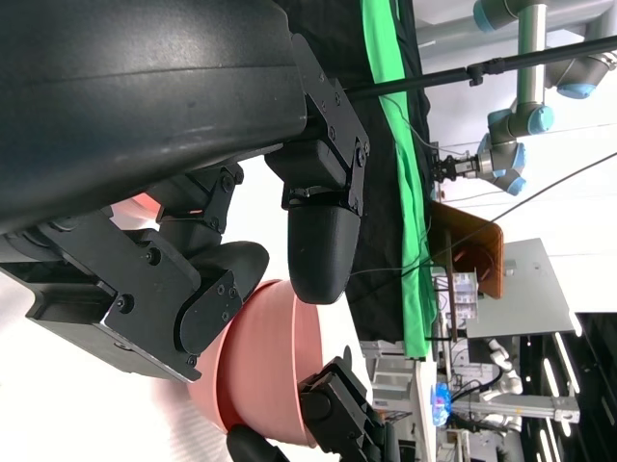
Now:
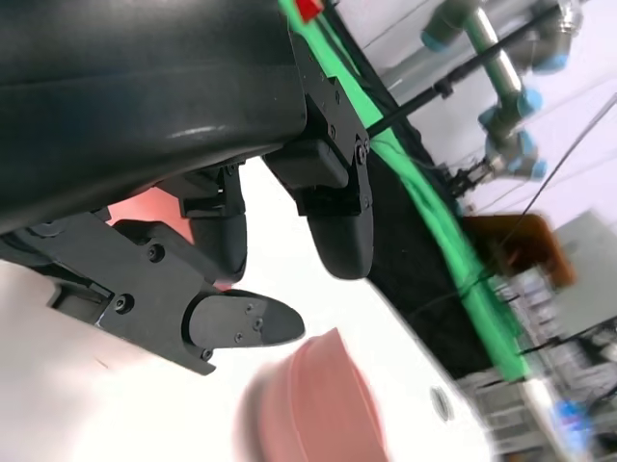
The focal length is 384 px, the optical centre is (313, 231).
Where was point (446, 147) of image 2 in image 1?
[446, 128]
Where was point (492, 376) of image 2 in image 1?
[397, 348]
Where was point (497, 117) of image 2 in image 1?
[507, 122]
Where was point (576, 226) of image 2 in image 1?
[522, 247]
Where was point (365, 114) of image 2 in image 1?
[390, 67]
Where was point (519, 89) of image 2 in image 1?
[538, 102]
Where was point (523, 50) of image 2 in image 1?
[560, 65]
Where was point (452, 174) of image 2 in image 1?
[441, 157]
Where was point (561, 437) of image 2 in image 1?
[432, 411]
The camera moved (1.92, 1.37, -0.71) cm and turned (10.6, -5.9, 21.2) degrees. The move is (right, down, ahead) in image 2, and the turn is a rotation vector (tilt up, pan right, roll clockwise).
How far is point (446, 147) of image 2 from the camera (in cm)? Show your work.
Match in image 1: (446, 128)
Lens distortion: small
Corrected for the turn = (446, 128) rotated by (-10.6, 5.9, -21.2) degrees = (451, 150)
Shift in x = 451 − 446 = 5 px, too small to triangulate
Estimated depth ≈ 202.6 cm
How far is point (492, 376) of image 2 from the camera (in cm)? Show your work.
Match in image 1: (397, 348)
Lens distortion: small
Corrected for the turn = (397, 348) rotated by (-10.6, 5.9, -21.2) degrees = (501, 384)
Shift in x = 501 − 492 = 9 px, too small to triangulate
Estimated depth ≈ 102.3 cm
